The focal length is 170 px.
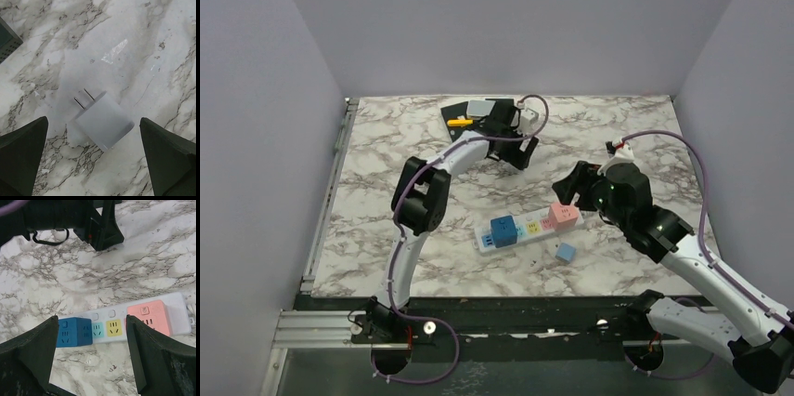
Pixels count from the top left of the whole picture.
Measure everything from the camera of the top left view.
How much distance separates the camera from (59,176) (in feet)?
0.61

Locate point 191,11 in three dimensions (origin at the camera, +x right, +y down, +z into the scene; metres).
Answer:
(0.098, -0.090, 0.169)

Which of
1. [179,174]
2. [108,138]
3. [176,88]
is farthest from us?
[176,88]

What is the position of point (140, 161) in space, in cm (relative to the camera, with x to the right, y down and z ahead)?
(4.9, 7.4, 19.0)

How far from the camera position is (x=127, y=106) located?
0.18 m

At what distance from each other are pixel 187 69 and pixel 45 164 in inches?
7.37

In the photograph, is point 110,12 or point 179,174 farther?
point 110,12

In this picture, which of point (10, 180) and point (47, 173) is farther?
point (47, 173)

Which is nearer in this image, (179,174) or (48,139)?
(179,174)

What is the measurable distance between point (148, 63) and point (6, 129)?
6.50 inches

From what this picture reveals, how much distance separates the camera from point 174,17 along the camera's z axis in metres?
0.17

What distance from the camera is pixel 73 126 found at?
17.8 centimetres

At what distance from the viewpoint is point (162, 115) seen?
18.4 centimetres

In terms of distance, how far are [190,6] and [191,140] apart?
5.76 inches

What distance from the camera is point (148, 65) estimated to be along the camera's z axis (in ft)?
0.57

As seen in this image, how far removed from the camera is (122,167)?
19.0cm

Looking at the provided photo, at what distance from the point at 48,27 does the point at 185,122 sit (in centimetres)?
17.9

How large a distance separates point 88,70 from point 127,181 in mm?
137

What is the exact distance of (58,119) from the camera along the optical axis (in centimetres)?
17.6

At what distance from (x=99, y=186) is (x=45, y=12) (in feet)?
0.64

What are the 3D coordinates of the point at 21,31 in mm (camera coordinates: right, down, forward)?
(-74, -64, 161)

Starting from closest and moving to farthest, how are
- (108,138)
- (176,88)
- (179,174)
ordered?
1. (179,174)
2. (108,138)
3. (176,88)

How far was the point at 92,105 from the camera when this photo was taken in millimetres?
154
